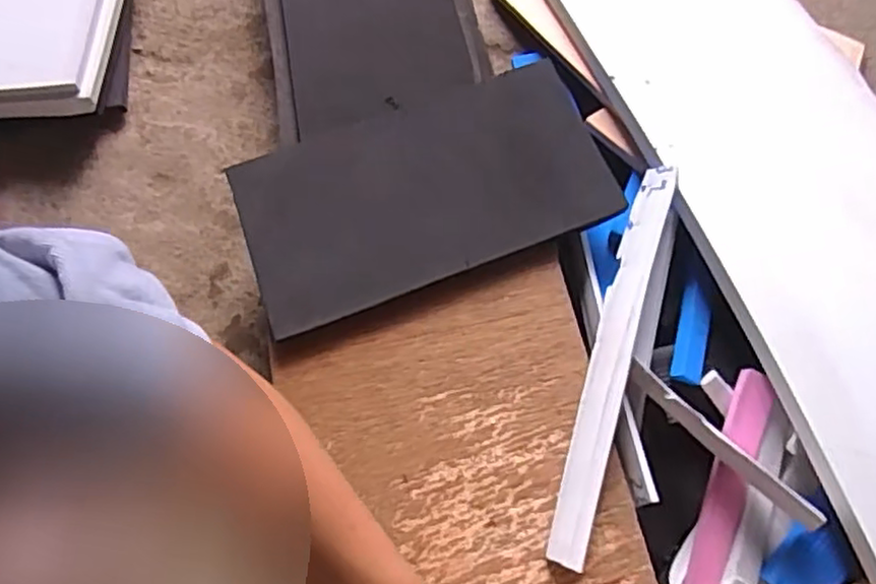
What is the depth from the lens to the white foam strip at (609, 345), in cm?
46.9
